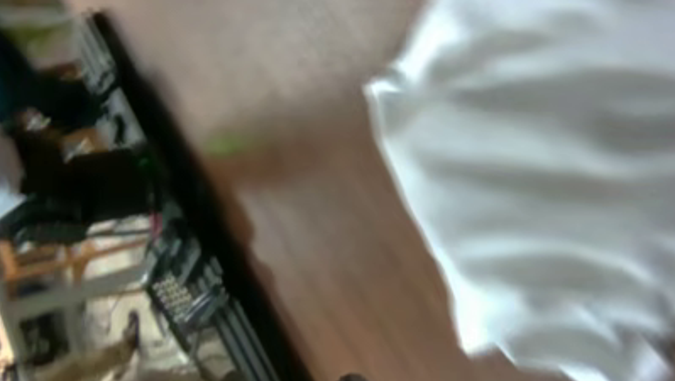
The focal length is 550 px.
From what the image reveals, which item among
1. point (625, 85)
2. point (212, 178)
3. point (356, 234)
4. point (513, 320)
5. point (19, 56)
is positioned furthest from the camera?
point (19, 56)

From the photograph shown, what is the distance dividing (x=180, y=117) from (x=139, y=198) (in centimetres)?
8.1

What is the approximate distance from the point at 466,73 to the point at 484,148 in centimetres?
3.6

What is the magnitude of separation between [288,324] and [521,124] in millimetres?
241

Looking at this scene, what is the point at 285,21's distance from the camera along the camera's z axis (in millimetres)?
350

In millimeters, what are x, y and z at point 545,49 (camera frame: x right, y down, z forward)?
(85, -58, 235)

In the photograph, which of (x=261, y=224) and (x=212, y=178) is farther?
(x=212, y=178)

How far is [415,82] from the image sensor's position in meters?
0.286

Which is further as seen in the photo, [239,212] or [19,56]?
[19,56]

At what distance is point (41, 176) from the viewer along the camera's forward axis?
1.254 feet

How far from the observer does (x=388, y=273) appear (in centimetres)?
32.6

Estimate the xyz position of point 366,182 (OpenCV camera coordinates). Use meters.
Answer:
(0.016, -0.005, 0.324)

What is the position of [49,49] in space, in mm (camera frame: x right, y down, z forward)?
(-949, -463, 1737)

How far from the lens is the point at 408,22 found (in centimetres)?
28.2

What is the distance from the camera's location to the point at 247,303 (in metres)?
0.434

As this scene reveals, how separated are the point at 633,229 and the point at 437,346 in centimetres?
12.6

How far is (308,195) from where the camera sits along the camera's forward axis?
365 mm

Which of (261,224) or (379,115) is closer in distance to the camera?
(379,115)

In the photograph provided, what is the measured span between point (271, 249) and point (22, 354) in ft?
3.923

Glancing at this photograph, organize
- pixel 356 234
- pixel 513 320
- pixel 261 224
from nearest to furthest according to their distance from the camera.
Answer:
pixel 513 320, pixel 356 234, pixel 261 224

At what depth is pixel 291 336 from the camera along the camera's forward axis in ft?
1.354

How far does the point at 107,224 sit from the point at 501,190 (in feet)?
1.093

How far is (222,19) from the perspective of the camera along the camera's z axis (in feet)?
1.316
